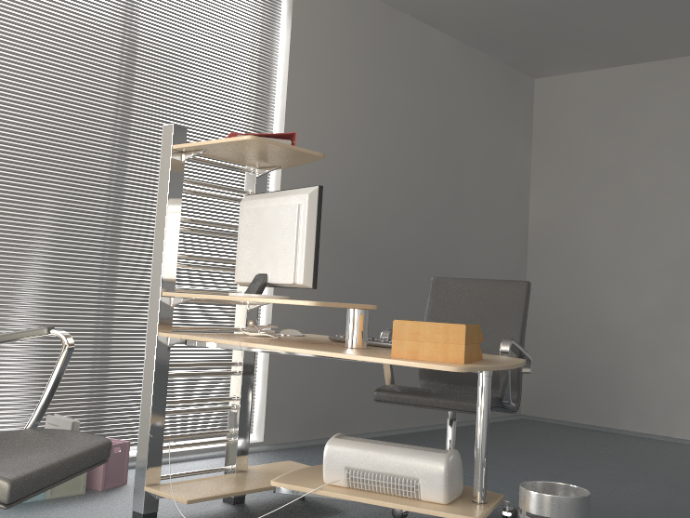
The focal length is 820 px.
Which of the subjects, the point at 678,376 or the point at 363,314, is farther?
the point at 678,376

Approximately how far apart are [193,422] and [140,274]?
35.4 inches

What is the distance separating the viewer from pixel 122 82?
4.17m

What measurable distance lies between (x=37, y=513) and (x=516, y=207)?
4.97 m

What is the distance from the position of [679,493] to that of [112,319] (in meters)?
3.10

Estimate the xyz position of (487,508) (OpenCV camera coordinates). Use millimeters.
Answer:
(443, 777, 2617)

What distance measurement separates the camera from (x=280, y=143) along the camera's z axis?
3069 millimetres

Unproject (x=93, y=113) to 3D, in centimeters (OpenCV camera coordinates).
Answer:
(-125, -72, 405)

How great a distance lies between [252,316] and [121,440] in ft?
2.91

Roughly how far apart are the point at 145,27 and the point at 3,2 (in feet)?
2.59

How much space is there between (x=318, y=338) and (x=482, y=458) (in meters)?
1.03

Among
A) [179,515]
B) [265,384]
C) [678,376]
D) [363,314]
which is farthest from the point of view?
[678,376]

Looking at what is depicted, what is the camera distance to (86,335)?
4034mm

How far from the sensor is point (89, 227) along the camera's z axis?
159 inches

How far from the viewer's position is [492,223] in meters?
6.84

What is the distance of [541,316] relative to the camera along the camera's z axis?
23.5ft

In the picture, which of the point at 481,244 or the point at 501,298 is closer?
the point at 501,298

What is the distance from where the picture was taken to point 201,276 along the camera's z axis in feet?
15.0

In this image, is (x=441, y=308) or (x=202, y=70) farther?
(x=202, y=70)

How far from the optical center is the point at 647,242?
6622 millimetres

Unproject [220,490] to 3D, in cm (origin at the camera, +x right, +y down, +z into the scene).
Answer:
(-48, 90, 321)

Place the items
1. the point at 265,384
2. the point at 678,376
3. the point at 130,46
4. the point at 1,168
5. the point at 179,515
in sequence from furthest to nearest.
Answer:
the point at 678,376 > the point at 265,384 > the point at 130,46 > the point at 1,168 > the point at 179,515

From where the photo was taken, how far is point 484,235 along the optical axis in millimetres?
6743
